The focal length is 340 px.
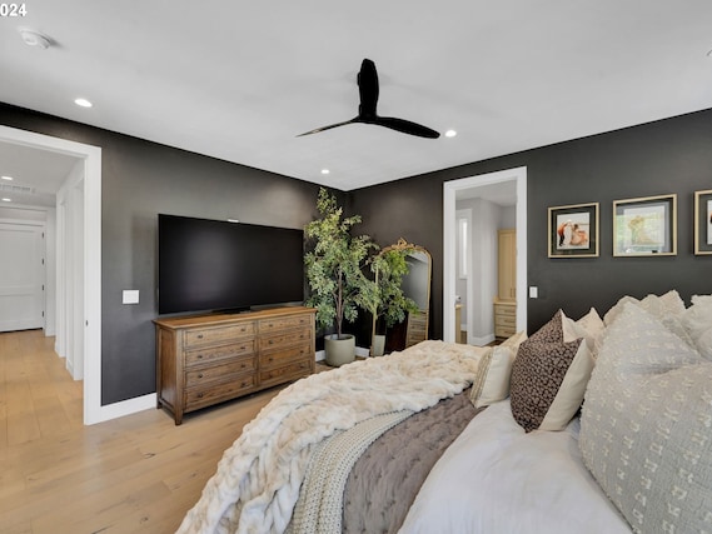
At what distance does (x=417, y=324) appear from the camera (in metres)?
4.29

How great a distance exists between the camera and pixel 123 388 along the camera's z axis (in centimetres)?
315

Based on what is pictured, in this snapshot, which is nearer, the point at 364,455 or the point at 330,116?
the point at 364,455

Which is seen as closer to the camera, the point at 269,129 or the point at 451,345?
the point at 451,345

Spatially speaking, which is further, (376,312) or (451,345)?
(376,312)

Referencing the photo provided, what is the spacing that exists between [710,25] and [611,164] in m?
1.40

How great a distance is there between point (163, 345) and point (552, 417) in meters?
3.18

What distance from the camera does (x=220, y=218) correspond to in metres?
3.79

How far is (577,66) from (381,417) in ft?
7.50

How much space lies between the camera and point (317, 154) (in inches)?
141

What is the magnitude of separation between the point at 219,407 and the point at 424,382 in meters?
2.39

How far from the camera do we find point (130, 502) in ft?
6.57

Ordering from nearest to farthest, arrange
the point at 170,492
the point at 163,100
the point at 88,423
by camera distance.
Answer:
the point at 170,492 → the point at 163,100 → the point at 88,423

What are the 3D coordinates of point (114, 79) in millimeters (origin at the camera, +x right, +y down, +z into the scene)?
(-1557, -1216, 2251)

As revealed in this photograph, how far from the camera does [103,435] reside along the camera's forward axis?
278cm

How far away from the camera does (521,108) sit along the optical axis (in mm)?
2502

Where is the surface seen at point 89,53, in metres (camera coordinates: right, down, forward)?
(-1.51, -1.22, 1.98)

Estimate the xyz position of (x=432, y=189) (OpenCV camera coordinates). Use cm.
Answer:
(97, -97, 416)

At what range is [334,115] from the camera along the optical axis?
269cm

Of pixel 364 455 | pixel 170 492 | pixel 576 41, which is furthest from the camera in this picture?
pixel 170 492

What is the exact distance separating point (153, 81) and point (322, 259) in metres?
2.57

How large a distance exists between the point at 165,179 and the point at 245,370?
205 centimetres

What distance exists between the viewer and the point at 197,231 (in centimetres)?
338
